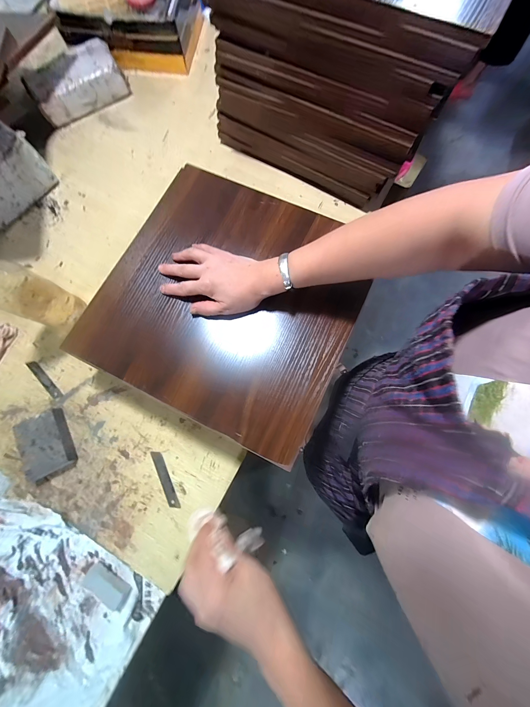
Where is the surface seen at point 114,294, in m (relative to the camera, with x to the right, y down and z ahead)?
(-0.233, -0.092, 0.387)

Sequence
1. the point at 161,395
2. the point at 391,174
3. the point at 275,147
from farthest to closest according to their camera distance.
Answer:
1. the point at 275,147
2. the point at 391,174
3. the point at 161,395

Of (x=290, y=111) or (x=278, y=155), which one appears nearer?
(x=290, y=111)

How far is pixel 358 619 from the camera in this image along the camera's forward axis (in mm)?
1213

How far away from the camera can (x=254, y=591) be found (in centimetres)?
26.6

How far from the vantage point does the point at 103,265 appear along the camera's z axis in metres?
0.525

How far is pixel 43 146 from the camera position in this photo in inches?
24.25

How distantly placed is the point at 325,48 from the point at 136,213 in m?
0.440

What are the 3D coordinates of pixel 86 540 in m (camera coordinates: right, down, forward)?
(-0.295, 0.308, 0.411)

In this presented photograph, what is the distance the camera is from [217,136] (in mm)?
588

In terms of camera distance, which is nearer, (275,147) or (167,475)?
(167,475)

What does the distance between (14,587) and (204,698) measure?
1429 millimetres

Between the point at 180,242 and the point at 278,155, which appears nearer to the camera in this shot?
the point at 180,242

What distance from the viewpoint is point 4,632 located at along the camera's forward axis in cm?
38.3

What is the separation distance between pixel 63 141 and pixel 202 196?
49.2 cm

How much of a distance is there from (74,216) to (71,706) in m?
0.851

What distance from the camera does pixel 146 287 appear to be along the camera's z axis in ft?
1.274

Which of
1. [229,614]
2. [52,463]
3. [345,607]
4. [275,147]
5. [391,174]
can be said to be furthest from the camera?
[345,607]

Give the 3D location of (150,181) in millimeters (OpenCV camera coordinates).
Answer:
(-267, -401, 581)

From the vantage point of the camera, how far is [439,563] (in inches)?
6.68

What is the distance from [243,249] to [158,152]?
1.356ft

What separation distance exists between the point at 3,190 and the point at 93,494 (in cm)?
62.4

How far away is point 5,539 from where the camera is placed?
413mm
